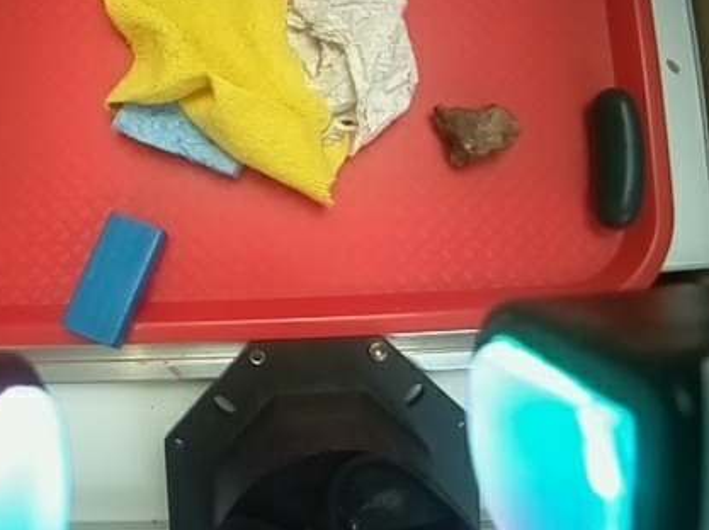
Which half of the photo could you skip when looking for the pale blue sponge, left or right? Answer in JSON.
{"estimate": "right"}
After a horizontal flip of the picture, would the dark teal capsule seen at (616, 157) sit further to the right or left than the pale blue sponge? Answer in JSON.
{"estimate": "left"}
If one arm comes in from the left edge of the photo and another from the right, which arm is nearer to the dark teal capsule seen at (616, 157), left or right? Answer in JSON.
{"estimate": "right"}
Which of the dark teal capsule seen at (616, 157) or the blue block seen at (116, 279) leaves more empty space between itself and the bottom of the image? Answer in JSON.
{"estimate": "the dark teal capsule"}
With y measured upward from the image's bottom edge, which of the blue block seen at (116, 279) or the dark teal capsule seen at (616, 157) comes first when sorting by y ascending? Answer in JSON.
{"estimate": "the blue block"}
